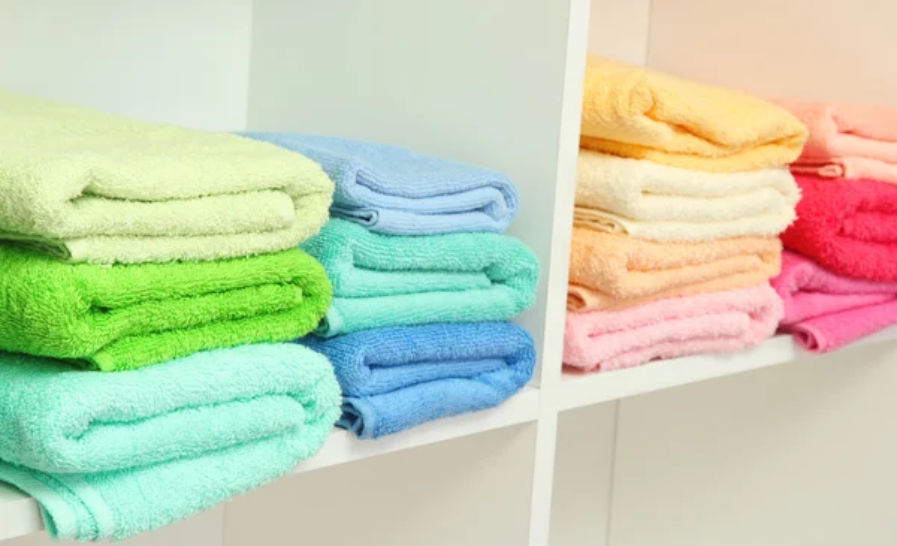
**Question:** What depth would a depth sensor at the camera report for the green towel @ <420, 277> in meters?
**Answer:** 1.77 meters

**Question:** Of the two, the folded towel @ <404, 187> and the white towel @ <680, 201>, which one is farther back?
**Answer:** The white towel

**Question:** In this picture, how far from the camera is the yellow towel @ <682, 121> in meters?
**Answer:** 1.97 meters

